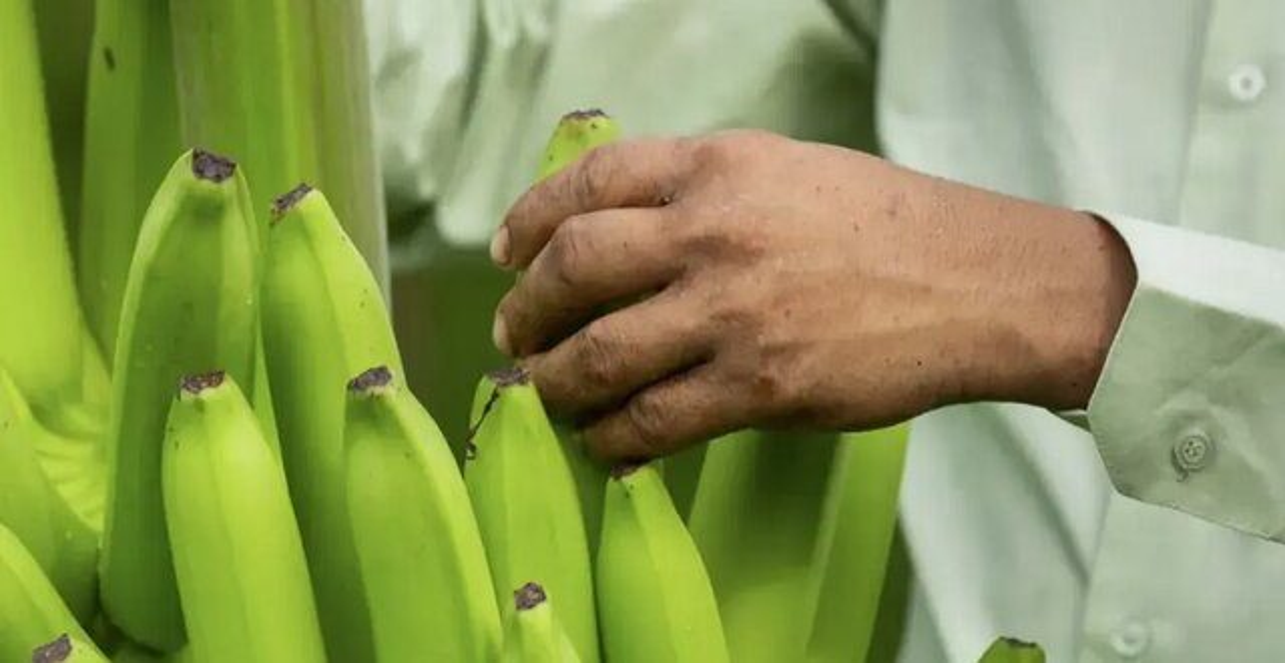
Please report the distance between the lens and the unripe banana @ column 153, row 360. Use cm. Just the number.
81.7

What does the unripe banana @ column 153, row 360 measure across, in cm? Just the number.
4.0

